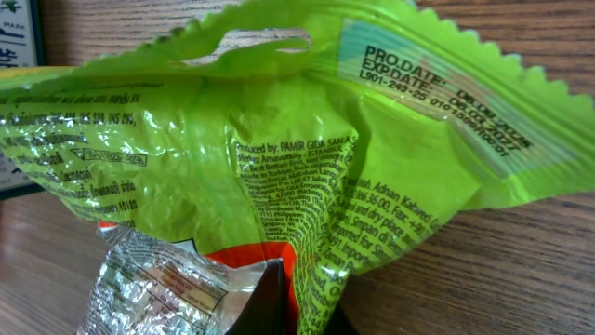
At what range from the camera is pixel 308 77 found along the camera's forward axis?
0.09 meters

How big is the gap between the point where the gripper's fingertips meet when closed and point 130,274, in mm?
77

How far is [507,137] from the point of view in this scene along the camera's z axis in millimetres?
72

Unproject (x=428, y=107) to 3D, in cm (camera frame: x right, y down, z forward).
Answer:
(3.4, -1.5, 7.7)

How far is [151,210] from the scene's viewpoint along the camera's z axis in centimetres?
9.1

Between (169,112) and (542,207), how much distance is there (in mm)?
100

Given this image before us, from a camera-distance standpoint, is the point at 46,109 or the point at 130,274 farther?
the point at 130,274

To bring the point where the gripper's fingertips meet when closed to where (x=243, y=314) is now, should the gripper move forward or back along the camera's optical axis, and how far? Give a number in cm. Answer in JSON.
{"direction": "back", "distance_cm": 3.3}

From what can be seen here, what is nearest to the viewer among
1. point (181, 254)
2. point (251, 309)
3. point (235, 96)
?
point (251, 309)

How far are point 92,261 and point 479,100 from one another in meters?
0.19

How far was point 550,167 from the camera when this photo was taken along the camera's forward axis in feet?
0.23

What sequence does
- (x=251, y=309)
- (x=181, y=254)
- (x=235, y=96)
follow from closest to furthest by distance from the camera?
(x=251, y=309), (x=235, y=96), (x=181, y=254)

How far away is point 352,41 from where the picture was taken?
0.260 feet

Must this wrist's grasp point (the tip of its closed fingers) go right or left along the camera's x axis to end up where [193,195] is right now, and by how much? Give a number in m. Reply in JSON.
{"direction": "left", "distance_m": 0.030}

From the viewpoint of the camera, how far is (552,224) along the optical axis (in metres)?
0.07

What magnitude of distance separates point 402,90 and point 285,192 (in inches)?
1.60

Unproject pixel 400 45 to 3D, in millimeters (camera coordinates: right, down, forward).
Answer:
(26, -30, 75)

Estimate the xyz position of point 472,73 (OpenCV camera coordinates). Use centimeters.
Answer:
(4.3, -2.2, 7.1)

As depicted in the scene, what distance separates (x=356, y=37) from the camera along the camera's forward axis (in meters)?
0.08

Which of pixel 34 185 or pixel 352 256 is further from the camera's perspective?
pixel 34 185

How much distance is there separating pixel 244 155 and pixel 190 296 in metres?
0.07

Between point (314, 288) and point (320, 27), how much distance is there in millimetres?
68

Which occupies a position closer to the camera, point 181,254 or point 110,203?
point 110,203

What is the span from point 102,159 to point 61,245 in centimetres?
11.9

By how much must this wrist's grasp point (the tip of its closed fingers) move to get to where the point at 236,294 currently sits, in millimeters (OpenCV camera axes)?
(-21, 11, 14)

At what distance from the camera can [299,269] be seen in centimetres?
7.8

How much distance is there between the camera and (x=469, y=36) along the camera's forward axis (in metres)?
0.07
